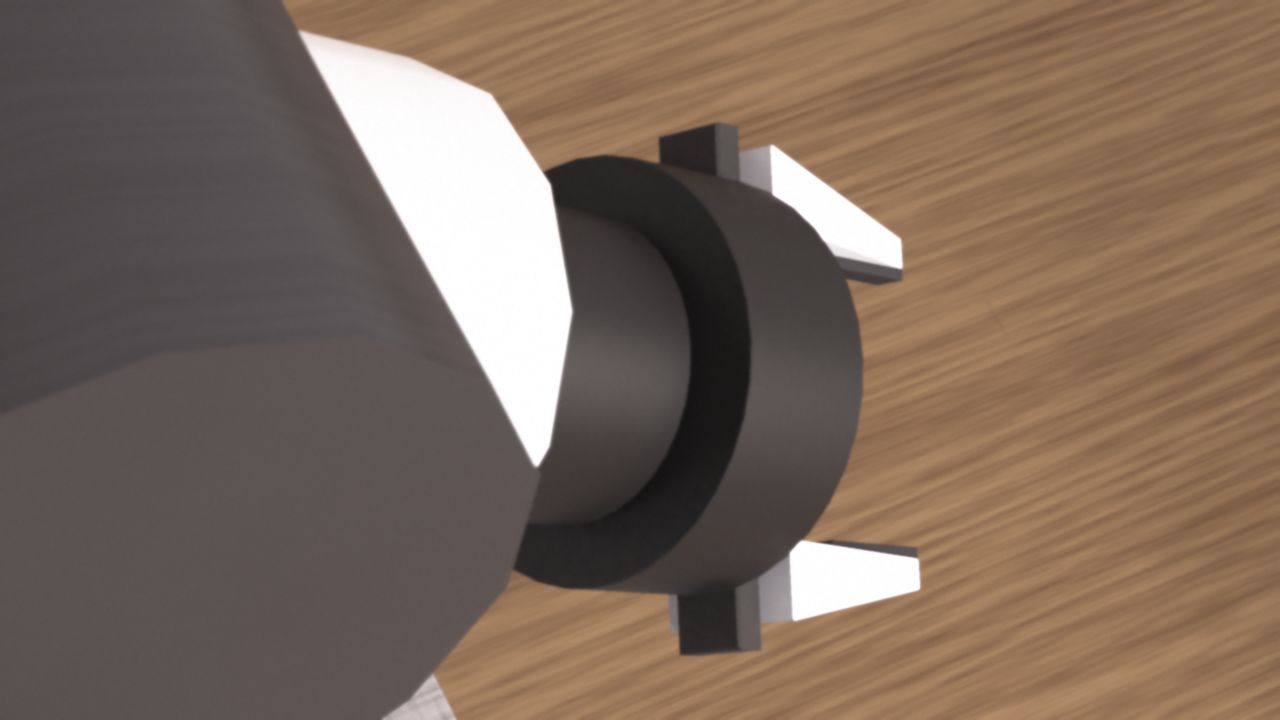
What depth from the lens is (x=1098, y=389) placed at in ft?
6.39

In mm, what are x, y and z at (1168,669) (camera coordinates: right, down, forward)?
(341, 200, 1826)

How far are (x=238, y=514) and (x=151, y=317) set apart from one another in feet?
0.12

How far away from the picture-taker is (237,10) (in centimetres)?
34.9

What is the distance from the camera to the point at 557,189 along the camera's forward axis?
46.3cm

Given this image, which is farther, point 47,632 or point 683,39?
point 683,39

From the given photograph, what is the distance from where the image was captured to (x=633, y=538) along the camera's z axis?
1.457 ft

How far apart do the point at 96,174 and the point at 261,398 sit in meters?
0.03

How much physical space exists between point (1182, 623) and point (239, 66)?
1574 mm

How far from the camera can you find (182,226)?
31.1cm

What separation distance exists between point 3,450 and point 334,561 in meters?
0.06

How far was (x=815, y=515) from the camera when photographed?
1.490ft

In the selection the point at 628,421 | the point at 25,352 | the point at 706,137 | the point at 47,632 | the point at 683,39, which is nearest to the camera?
the point at 25,352

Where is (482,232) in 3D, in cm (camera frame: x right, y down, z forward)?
(-2.1, -1.7, 38.2)

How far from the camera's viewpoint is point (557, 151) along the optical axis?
6.761 ft

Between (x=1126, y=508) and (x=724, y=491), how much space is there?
1495 mm

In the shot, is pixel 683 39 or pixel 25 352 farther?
pixel 683 39

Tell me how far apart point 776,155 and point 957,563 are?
141.2 centimetres

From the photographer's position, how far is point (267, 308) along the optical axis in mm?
307

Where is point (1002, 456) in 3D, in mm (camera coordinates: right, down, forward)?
(246, 65, 1917)

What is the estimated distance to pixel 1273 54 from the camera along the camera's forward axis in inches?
83.62

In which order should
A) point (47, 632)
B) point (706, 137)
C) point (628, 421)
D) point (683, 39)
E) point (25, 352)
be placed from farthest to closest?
point (683, 39) > point (706, 137) > point (628, 421) > point (47, 632) > point (25, 352)

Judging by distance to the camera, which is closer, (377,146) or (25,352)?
(25,352)
